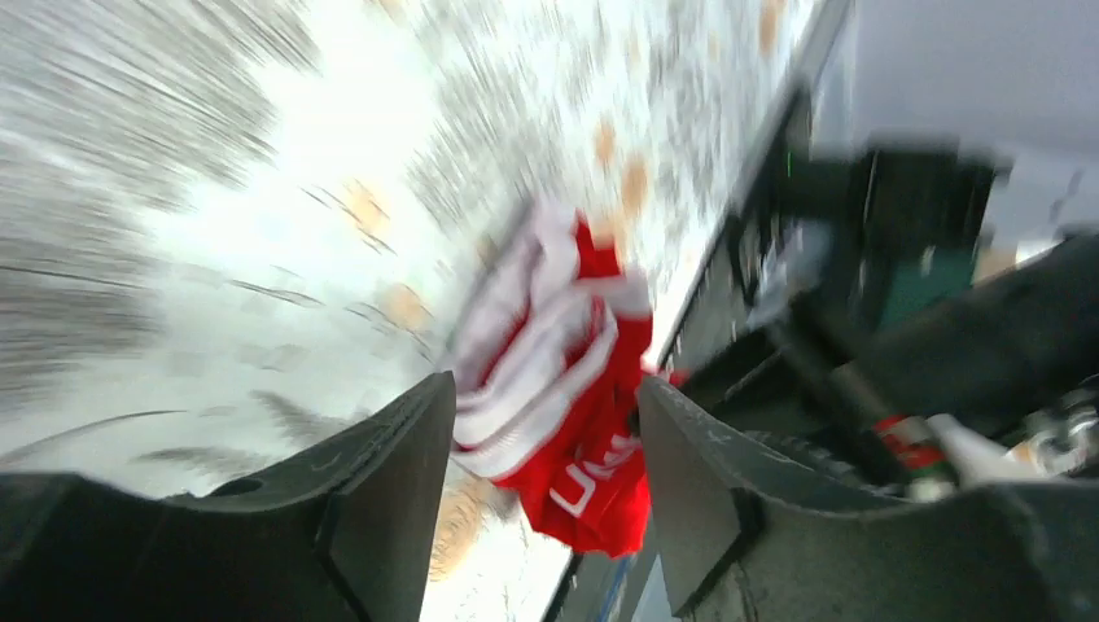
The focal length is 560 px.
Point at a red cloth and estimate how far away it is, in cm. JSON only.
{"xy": [551, 344], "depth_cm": 21.7}
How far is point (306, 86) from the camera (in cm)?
14.0
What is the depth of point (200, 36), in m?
0.12
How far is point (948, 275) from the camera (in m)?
0.59
